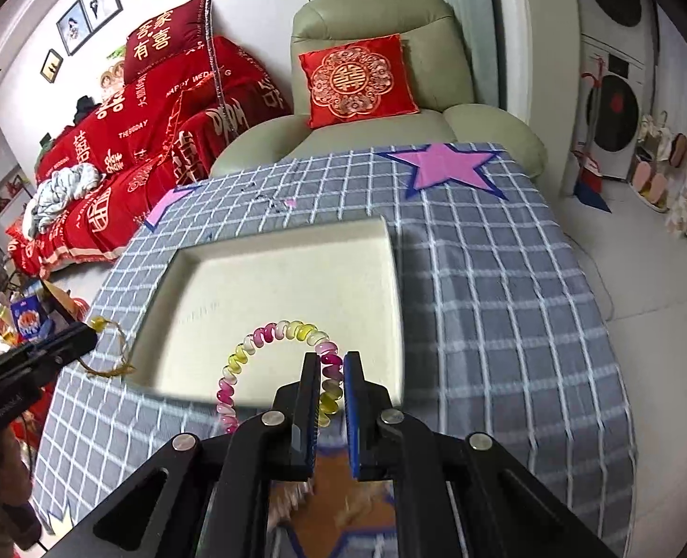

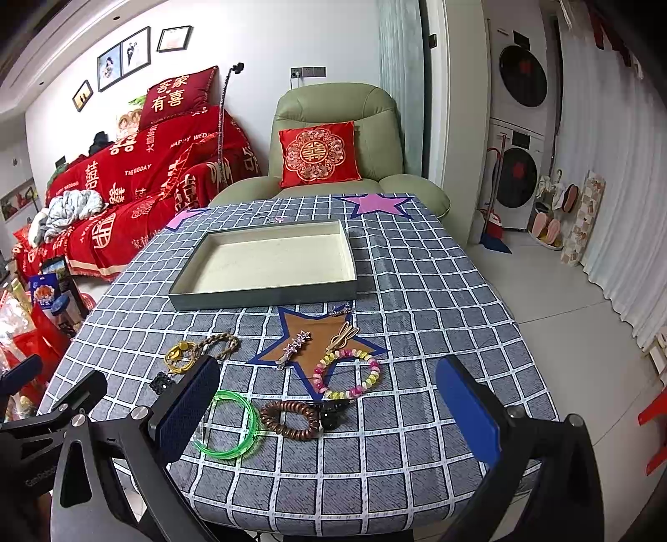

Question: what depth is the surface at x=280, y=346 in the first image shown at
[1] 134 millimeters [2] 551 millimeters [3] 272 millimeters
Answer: 3

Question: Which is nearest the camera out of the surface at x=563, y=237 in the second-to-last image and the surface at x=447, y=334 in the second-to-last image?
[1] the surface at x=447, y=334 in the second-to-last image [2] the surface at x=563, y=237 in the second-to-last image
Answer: 1

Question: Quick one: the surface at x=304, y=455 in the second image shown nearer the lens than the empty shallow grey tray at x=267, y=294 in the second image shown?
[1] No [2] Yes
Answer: 2

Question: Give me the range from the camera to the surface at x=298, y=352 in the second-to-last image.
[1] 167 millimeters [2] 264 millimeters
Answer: 2

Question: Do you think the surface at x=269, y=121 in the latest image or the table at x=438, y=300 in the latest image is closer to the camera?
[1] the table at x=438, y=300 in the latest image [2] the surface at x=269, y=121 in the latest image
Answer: 1

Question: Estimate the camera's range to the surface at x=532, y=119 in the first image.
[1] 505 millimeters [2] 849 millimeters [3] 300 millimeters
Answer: 2

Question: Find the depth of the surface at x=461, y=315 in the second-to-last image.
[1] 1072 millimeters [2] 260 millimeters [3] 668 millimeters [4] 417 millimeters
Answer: 2

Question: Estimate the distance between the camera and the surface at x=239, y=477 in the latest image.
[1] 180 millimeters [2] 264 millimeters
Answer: 1

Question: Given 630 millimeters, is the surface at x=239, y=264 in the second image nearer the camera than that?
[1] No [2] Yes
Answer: 2

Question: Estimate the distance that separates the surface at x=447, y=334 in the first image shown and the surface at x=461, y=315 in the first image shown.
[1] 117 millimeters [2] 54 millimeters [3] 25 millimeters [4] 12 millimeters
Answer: 3

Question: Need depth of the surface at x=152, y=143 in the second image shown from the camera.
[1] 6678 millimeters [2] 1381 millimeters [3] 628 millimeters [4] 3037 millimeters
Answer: 2

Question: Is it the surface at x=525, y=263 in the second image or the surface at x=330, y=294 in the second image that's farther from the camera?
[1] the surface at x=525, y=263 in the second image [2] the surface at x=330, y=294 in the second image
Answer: 1

